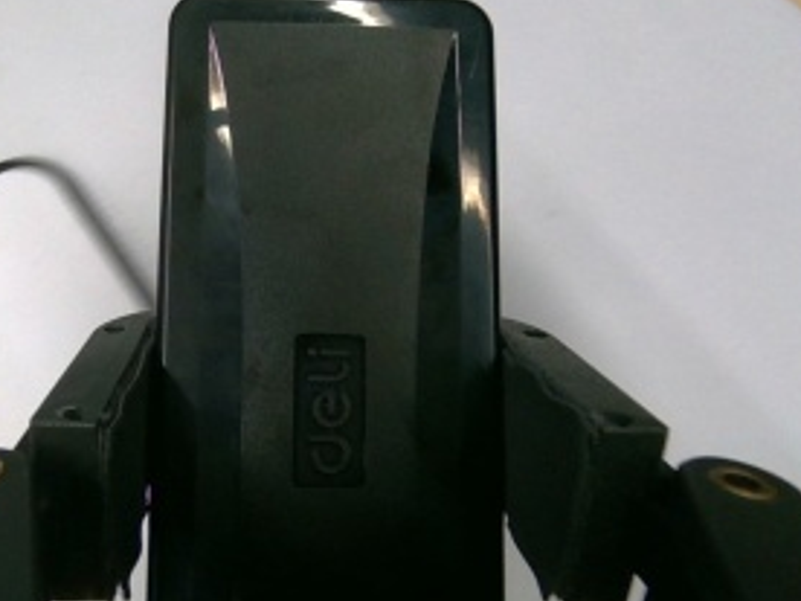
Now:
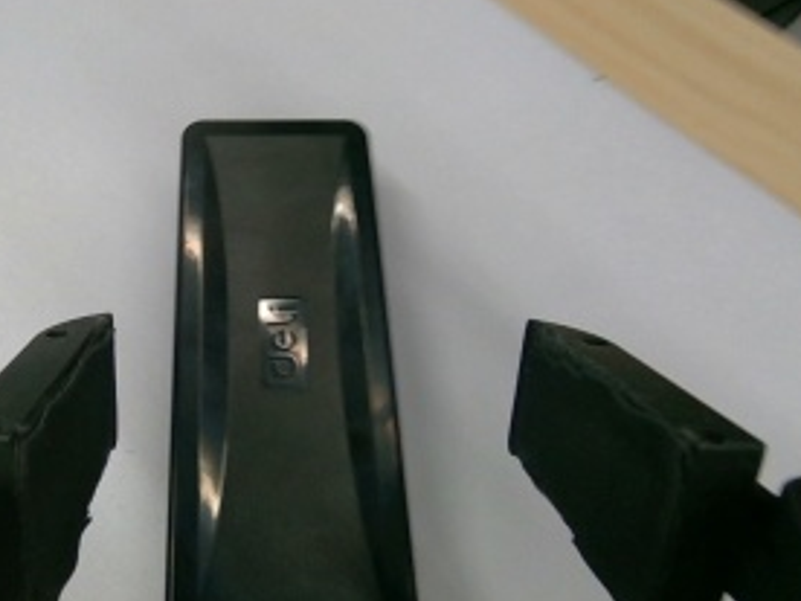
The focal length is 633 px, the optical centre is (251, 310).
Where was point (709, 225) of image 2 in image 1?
out of view
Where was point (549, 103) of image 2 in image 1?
[764, 35]
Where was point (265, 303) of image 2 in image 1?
moved
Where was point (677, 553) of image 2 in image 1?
on the gripper
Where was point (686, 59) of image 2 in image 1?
out of view
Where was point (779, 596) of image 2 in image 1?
on the gripper
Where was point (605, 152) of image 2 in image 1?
out of view
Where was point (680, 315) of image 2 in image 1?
out of view
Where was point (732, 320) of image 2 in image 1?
out of view
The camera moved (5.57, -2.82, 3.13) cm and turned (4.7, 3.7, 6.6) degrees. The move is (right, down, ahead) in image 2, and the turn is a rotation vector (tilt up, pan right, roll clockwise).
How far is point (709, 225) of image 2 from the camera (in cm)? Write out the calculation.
Same point in image 1: out of view, so can't triangulate
Depth by eye: about 18.9 cm
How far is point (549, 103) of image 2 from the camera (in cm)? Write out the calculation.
Same point in image 1: (764, 35)
Lens distortion: small
Corrected for the turn = (764, 35) rotated by (-4.7, -3.7, -6.6) degrees = (655, 56)
Shift in x = 655 - 549 = 106 px
Pixels from centre = 655 - 251 = 404 px
Depth = (focal length * move right - pixels from centre * move ahead) / shift = (633 * 5.57 - 404 * 3.13) / 106 = (3525.81 - 1264.52) / 106 = 2261.29 / 106 = 21.3 cm
